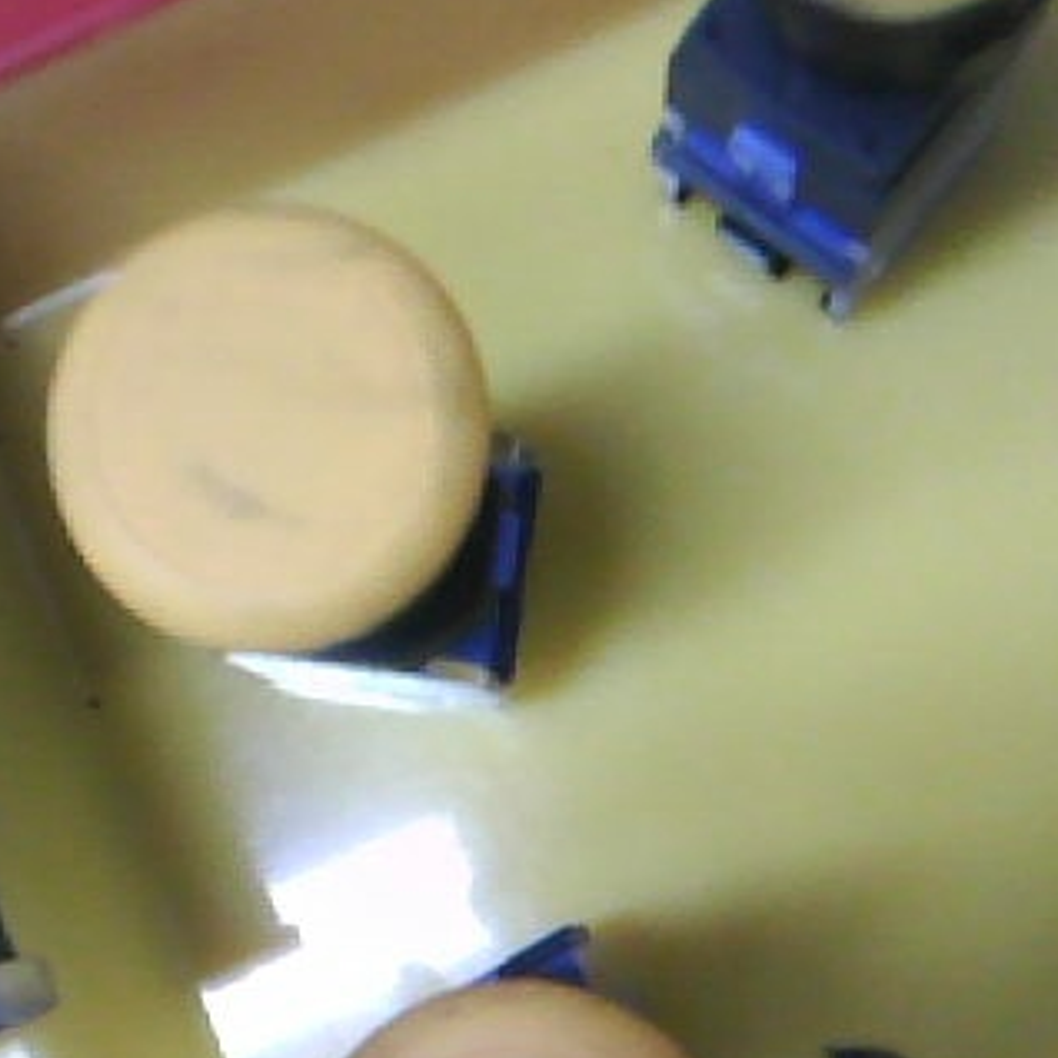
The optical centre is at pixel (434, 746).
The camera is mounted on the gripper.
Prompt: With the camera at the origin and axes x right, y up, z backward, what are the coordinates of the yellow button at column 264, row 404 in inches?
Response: (-0.6, 1.2, -5.5)

